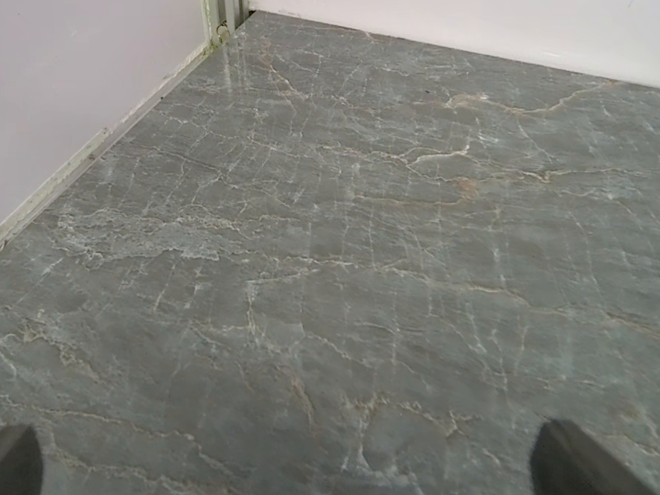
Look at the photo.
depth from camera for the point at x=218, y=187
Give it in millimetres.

295 millimetres

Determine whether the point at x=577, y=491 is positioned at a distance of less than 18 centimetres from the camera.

Yes

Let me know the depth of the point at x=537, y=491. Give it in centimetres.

10.3 centimetres

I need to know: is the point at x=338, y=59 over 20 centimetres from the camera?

Yes

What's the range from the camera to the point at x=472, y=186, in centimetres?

30.6 centimetres

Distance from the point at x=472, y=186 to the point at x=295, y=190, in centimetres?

10.5 centimetres

